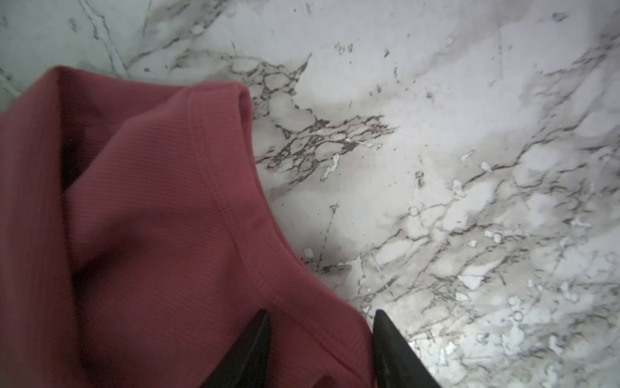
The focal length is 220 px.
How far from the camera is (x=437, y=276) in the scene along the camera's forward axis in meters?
0.115

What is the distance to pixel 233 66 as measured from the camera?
11.4 cm

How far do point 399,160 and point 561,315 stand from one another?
117 millimetres

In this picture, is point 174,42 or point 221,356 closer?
point 221,356

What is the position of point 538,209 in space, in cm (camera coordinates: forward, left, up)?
(11.8, -11.9, -0.5)

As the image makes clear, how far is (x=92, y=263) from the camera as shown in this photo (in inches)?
3.31

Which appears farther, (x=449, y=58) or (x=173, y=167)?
(x=449, y=58)

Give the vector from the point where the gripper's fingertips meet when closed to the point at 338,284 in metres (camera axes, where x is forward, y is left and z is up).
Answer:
(0.019, -0.011, 0.010)

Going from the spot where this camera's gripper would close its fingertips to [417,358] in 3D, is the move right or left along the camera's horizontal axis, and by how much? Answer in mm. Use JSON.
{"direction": "right", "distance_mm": 32}

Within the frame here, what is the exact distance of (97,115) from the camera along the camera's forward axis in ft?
0.337

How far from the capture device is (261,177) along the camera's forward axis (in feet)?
0.371

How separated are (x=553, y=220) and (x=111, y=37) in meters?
0.252

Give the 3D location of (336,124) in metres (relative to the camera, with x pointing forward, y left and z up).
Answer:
(0.115, -0.009, 0.037)

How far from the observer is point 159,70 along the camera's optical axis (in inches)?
4.44

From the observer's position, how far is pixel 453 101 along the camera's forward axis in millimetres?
117

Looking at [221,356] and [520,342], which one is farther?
[520,342]

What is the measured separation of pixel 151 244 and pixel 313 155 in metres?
0.080

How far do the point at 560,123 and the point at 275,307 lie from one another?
17.3cm

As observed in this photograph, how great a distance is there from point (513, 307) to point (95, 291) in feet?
0.638

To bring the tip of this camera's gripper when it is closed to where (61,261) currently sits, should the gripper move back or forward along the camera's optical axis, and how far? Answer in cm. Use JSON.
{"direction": "back", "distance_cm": 1.7}

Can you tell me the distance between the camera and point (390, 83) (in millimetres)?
116

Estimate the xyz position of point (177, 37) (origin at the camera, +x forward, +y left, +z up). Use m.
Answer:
(0.113, 0.075, 0.079)

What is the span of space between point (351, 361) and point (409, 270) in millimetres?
54

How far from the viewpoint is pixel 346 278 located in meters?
0.113

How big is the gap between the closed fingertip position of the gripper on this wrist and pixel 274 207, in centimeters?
5.5
